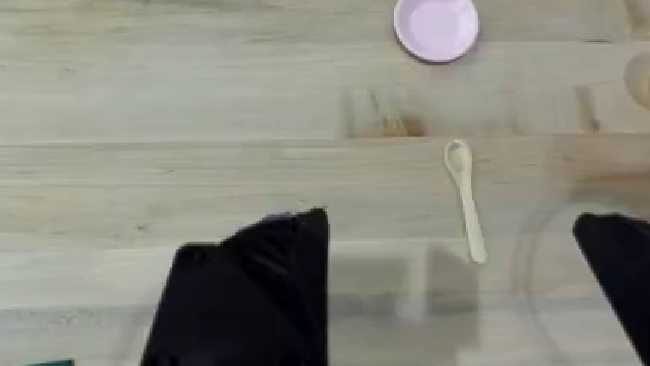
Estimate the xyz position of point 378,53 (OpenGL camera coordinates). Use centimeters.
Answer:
(5.0, 12.0, -50.8)

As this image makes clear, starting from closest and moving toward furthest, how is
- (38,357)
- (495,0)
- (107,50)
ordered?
(38,357), (107,50), (495,0)

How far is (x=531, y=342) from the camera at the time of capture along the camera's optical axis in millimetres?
470

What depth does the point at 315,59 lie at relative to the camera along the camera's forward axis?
502 millimetres

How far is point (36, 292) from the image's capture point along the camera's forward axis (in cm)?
45.2

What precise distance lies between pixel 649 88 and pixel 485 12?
0.560 feet

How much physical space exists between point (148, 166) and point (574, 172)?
38.1cm

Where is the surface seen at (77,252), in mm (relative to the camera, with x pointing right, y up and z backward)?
(-207, -58, -460)

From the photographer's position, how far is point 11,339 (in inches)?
17.50

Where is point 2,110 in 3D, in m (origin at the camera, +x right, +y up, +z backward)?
(-0.279, 0.062, -0.477)

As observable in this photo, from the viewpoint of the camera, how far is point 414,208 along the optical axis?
1.587ft

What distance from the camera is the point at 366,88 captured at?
0.501 meters

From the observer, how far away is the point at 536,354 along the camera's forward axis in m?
0.468

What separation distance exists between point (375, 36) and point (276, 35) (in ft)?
0.301

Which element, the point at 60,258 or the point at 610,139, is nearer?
the point at 60,258

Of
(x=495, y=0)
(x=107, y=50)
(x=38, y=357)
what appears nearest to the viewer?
(x=38, y=357)

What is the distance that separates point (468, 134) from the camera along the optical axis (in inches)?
19.65

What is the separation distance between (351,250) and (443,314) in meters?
0.096

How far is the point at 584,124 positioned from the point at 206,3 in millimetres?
366

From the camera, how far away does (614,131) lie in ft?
1.667

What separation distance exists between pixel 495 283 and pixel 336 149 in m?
0.182

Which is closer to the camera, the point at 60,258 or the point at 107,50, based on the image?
the point at 60,258

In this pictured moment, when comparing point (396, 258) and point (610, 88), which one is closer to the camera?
point (396, 258)
